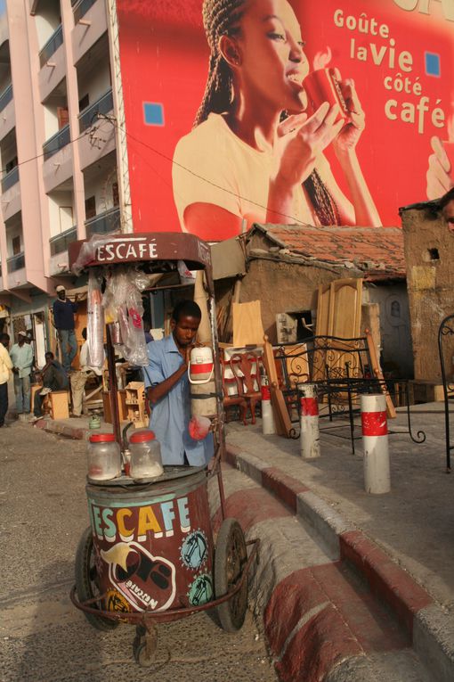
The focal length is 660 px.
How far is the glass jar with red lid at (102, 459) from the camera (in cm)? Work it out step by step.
Opposite edges: (105, 432), (105, 481)
Real span ≈ 24.2 cm
Apparent span = 481 - 432 = 49 px
Depth = focal length * real span / apparent span = 660 * 24.2 / 49 = 326.0 cm
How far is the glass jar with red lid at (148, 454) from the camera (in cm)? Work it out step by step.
Opposite edges: (144, 429), (144, 480)
Real span ≈ 24.8 cm
Apparent span = 480 - 429 = 51 px
Depth = focal length * real span / apparent span = 660 * 24.8 / 51 = 320.9 cm
